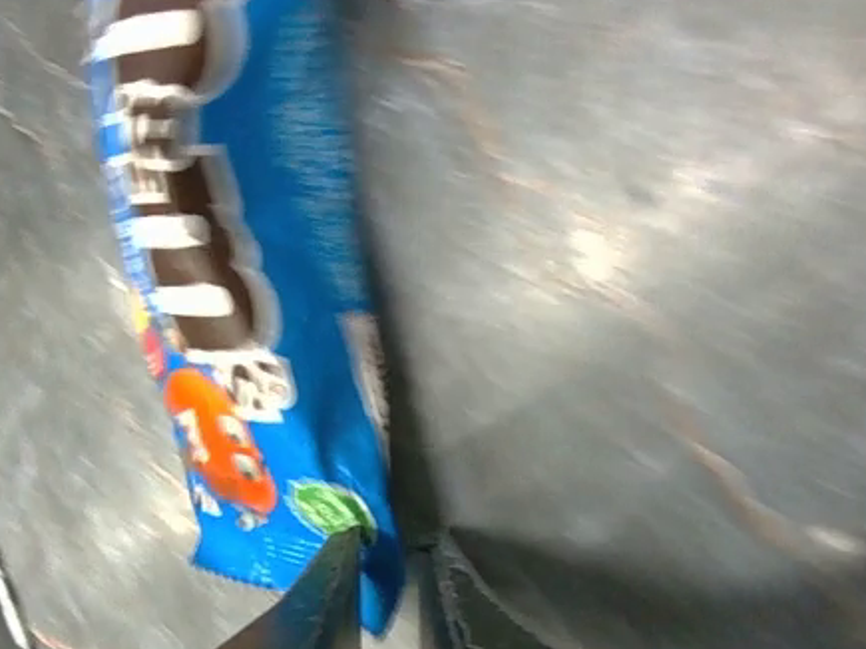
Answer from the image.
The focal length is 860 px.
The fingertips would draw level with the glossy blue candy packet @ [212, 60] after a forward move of 43 mm.
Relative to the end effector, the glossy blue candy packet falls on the left.
